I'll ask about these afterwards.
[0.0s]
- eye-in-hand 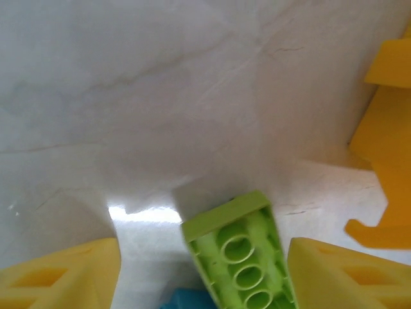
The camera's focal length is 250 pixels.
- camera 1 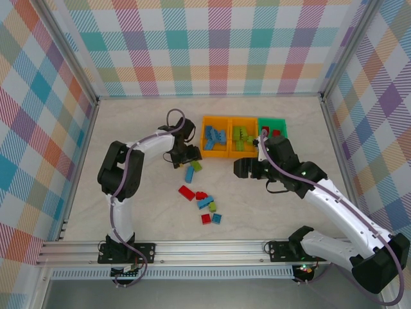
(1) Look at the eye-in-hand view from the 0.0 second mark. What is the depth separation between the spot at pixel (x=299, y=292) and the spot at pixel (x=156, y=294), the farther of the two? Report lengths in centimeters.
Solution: 2.4
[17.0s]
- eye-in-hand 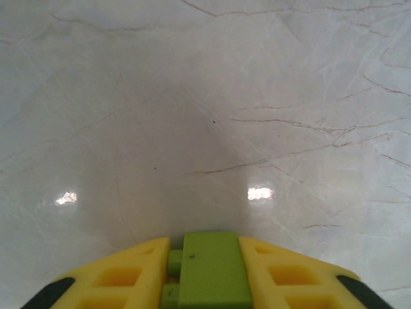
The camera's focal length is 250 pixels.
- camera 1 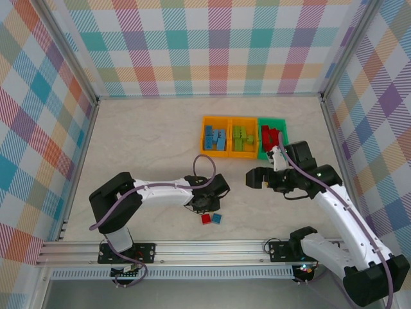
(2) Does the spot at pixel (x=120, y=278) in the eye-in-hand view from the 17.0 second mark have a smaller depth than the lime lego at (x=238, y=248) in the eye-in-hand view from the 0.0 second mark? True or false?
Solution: True
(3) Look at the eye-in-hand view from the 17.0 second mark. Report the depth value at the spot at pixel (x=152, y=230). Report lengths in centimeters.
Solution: 9.0
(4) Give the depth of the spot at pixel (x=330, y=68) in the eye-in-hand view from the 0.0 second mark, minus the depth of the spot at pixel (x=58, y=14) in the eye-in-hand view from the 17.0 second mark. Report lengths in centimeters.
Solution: 2.1
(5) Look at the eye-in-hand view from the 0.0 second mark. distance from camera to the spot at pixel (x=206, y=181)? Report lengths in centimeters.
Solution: 9.2
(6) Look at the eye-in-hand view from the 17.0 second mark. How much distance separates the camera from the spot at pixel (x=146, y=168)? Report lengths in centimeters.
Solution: 8.3
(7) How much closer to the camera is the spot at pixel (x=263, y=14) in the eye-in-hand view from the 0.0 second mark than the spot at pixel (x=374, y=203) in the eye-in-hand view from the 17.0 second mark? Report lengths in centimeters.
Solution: 3.0
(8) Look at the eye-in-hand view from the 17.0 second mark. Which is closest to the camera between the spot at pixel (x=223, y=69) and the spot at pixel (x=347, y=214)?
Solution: spot at pixel (x=223, y=69)
